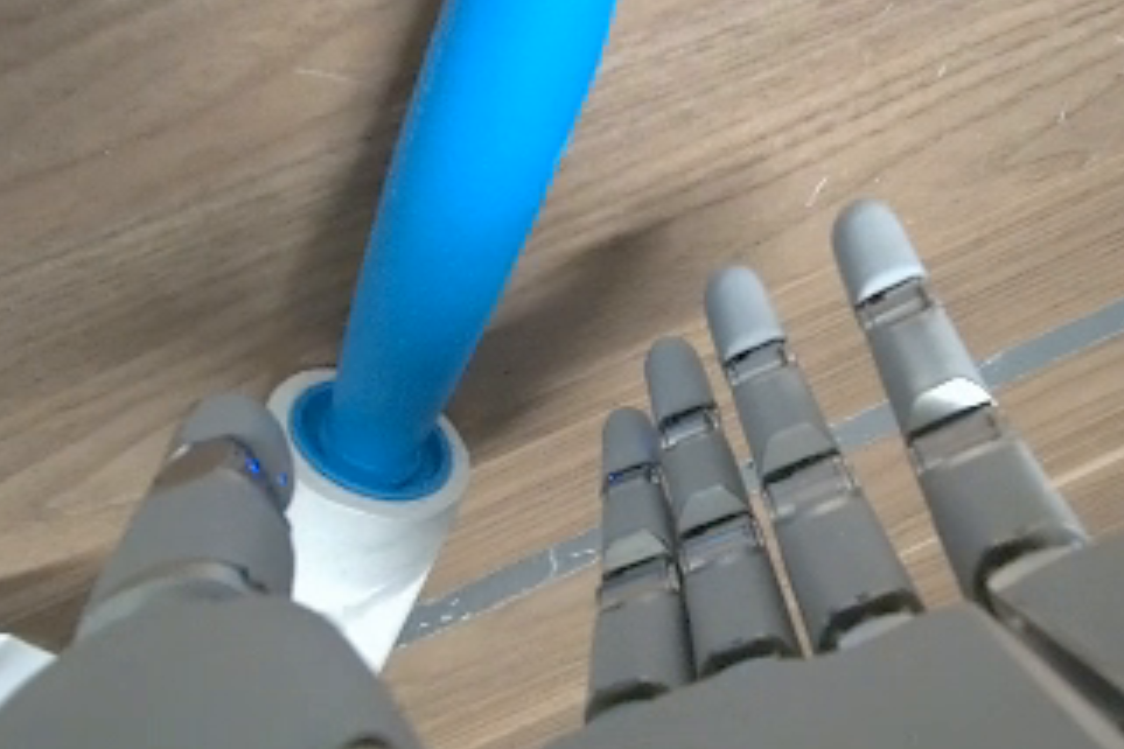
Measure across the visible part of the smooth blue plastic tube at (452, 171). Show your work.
Actual size ≈ 2.8 cm
Edge pixels: (396, 151), (538, 202)
Size in pixels = √((538 - 396)² + (202 - 151)²) = 151 px
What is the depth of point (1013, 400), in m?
0.32
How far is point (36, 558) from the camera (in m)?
0.21
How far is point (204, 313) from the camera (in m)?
0.18
